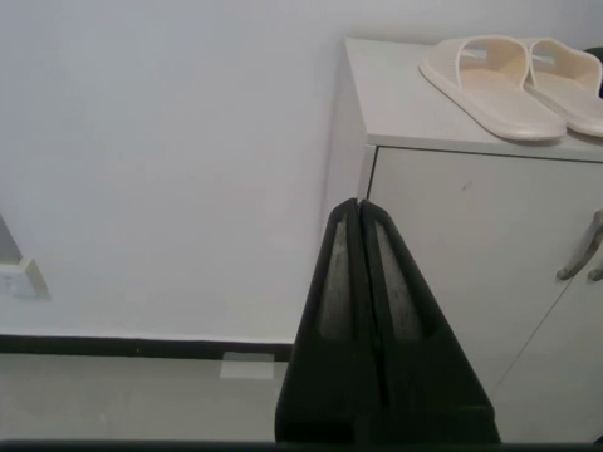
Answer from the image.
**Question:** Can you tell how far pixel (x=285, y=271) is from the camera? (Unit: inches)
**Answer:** It's roughly 34.0 in from the lens.

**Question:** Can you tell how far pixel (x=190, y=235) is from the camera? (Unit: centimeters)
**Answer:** Its depth is about 80.3 cm.

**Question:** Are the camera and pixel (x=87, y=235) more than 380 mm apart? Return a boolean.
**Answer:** True

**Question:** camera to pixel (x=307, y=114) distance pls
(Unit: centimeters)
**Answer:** The camera is 65.0 cm from pixel (x=307, y=114).

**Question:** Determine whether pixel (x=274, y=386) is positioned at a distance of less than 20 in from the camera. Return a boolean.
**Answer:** False

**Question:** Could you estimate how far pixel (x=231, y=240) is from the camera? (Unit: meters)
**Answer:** About 0.811 m from the camera.

